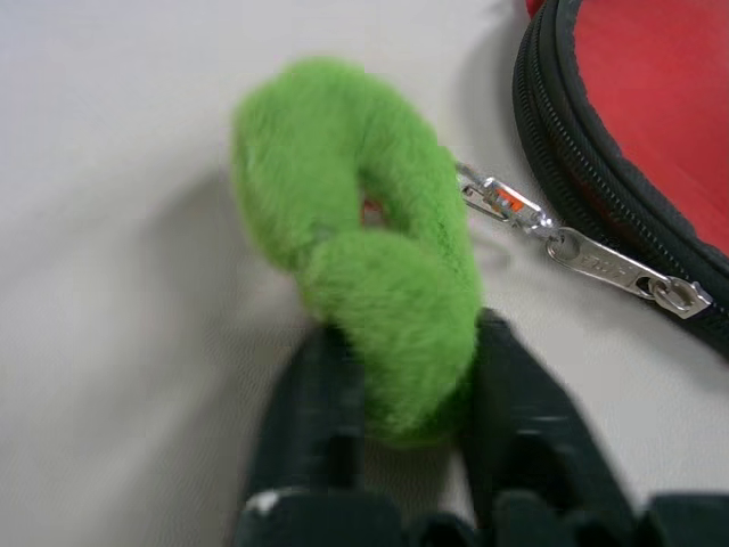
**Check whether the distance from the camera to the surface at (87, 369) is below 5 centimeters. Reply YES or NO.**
NO

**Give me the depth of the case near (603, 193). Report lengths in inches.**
approximately 4.2 inches

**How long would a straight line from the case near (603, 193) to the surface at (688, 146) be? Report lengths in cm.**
approximately 3.8 centimeters

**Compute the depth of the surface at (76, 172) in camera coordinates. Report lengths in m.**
approximately 0.112 meters

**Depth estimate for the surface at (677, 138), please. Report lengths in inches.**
approximately 4.8 inches

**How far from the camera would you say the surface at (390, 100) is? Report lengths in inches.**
approximately 3.5 inches

